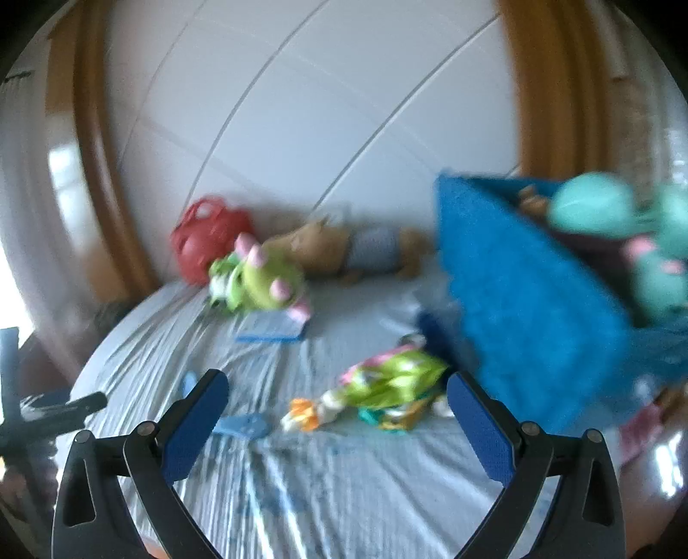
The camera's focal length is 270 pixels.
what depth is the blue crate at pixel column 515, row 280 at
Use inches. Answer: 9.0
How far does the surface at column 325, row 270 lie from the point of view of this shot in inches? Answer: 28.7
How far off is the surface at column 425, row 153 from whoever took this picture in inches? Answer: 27.4
